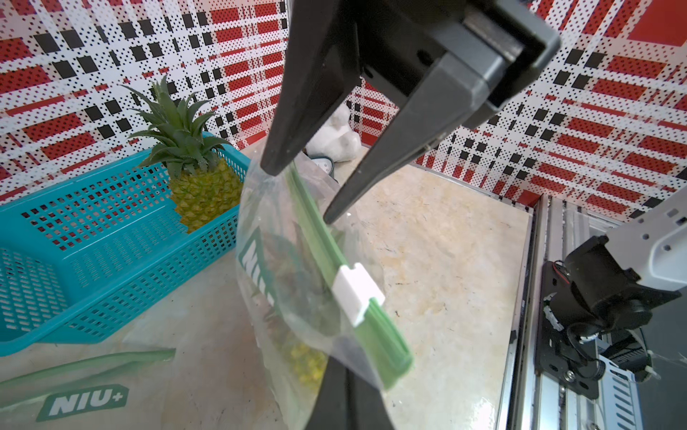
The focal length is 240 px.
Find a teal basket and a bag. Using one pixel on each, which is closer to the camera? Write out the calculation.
Teal basket: pixel (98, 249), depth ≈ 43.8 cm
Bag: pixel (106, 391), depth ≈ 27.1 cm
Comparison: 27.1 < 43.8
Closer to the camera: bag
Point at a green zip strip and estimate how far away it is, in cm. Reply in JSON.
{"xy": [378, 335], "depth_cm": 7.3}
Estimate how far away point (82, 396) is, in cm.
26.0
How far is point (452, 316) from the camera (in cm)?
38.5
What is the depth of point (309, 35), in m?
0.095
